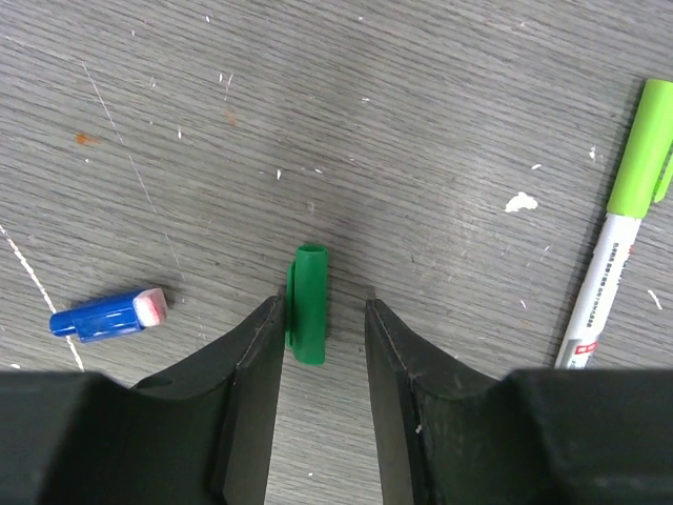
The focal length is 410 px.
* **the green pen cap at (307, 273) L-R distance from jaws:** 0.2in to the left.
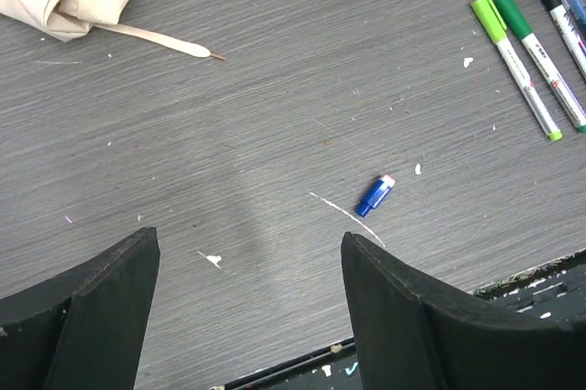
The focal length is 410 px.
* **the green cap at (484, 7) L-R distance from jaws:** 7.9in to the right.
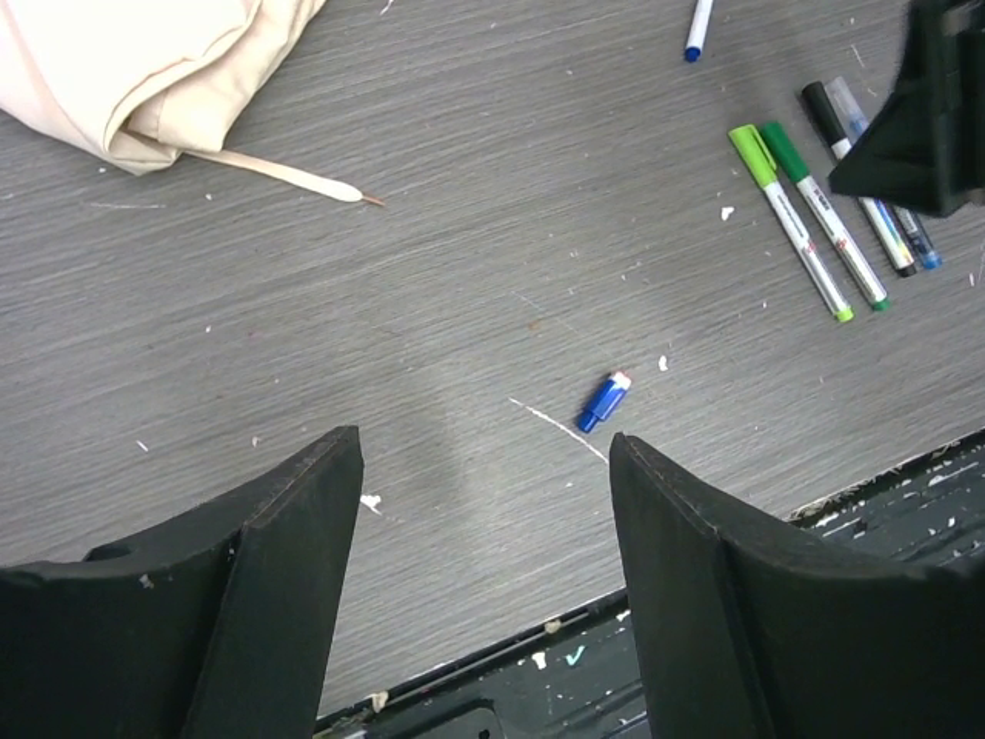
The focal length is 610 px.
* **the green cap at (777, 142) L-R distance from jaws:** 7.2in to the right.
